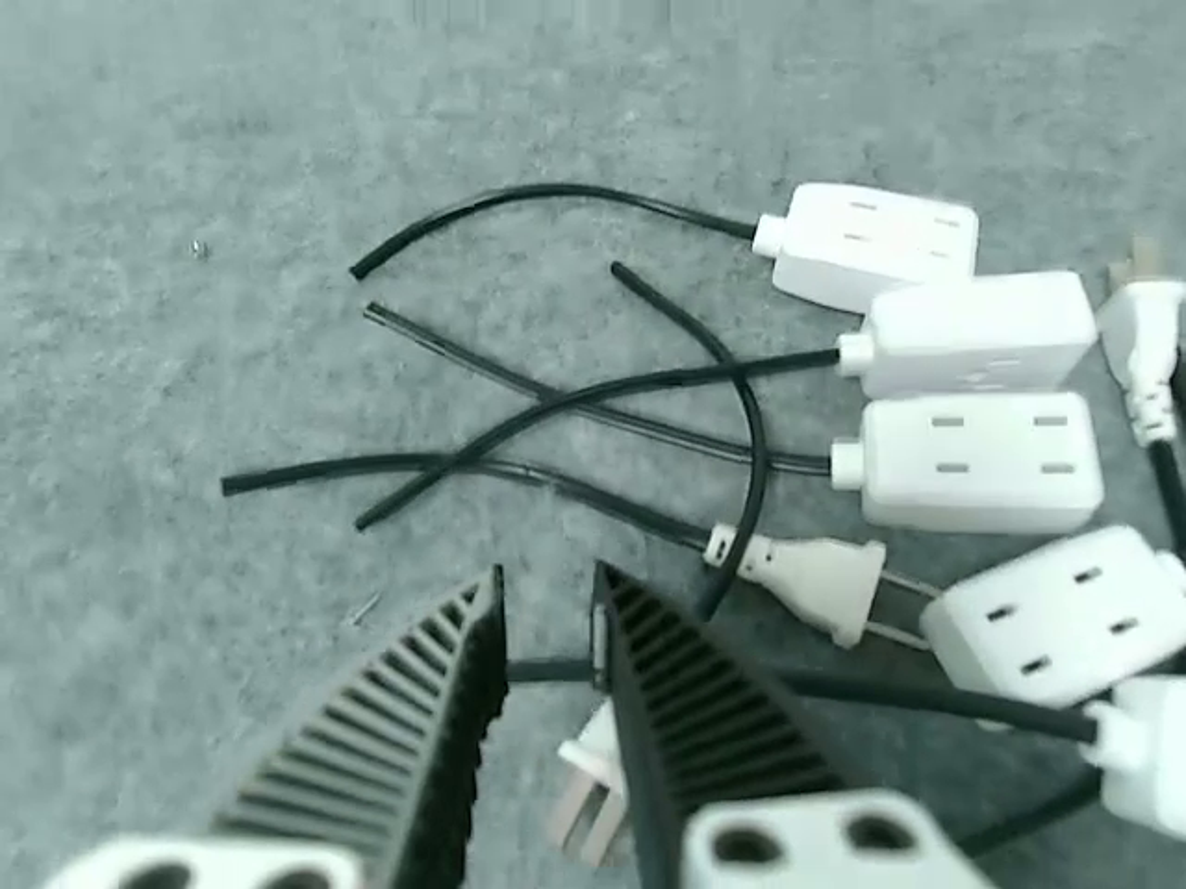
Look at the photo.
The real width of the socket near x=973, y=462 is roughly 1.1 in.
